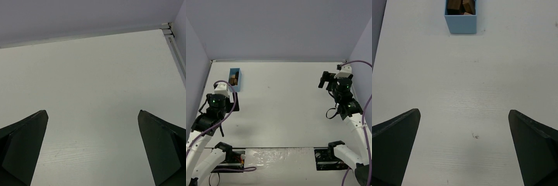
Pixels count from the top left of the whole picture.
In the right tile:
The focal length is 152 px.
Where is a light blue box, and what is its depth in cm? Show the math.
Pixel: (460, 24)
Endpoints: (444, 17), (476, 17)
Apparent span = 476 - 444 = 32 px
True span ≈ 7.2 cm
Depth = focal length · true span / apparent span = 152 · 7.2 / 32 = 34.2 cm
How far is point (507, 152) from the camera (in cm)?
34.0
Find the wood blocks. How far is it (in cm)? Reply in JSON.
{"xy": [460, 6], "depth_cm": 34.4}
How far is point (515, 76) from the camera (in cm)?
37.0
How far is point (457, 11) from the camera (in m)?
0.349
